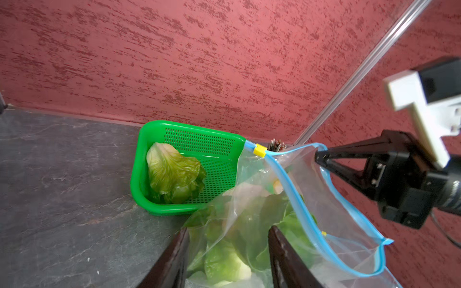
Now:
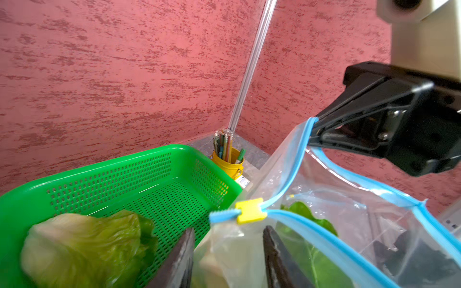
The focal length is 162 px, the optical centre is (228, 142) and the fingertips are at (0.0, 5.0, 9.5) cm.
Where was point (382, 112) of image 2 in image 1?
[374, 163]
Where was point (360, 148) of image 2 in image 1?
[354, 183]
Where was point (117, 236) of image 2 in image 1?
[187, 168]
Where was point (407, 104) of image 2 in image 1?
[386, 161]
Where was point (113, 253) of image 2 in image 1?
[183, 175]
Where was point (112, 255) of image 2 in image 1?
[182, 175]
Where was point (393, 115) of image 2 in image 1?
[377, 166]
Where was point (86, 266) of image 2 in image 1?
[170, 173]
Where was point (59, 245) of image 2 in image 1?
[163, 156]
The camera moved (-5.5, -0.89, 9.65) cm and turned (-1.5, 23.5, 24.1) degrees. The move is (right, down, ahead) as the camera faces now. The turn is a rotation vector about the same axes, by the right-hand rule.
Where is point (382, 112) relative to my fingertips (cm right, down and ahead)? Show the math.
Same point in image 1: (374, 163)
Lens distortion: small
Without the rotation = (374, 163) rotated by (1.5, -23.5, -24.1) degrees = (280, 119)
Disparity in x = 280 - 382 = -102 px
Pixels from centre = 280 - 228 = 52 px
Depth = (focal length * move right - pixels from centre * move ahead) / disparity = (162 * (-5.5) - 52 * 9.65) / (-102) = (-891 - 501.8) / (-102) = -1392.8 / (-102) = 13.7 cm
Right of the camera = (x - centre x) * depth / focal length = (382 - 228) * 13.7 / 162 = 13.0 cm
Down from the camera = (y - centre y) * depth / focal length = (112 - 142) * 13.7 / 162 = -2.5 cm
From the fingertips = (right, down, depth) - fingertips = (13.0, -2.5, 13.7) - (0.0, 5.0, 9.5) = (13.0, -7.5, 4.2) cm
Between the fingers? no
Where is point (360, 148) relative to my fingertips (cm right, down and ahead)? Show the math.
Same point in image 1: (354, 183)
Lens distortion: small
Without the rotation = (354, 183) rotated by (1.5, -23.5, -24.1) degrees = (274, 139)
Disparity in x = 274 - 360 = -86 px
Pixels from centre = 274 - 228 = 46 px
Depth = (focal length * move right - pixels from centre * move ahead) / disparity = (162 * (-5.5) - 46 * 9.65) / (-86) = (-891 - 443.9) / (-86) = -1334.9 / (-86) = 15.5 cm
Right of the camera = (x - centre x) * depth / focal length = (360 - 228) * 15.5 / 162 = 12.6 cm
Down from the camera = (y - centre y) * depth / focal length = (148 - 142) * 15.5 / 162 = 0.6 cm
From the fingertips = (right, down, depth) - fingertips = (12.6, 0.6, 15.5) - (0.0, 5.0, 9.5) = (12.6, -4.4, 6.0) cm
Between the fingers? no
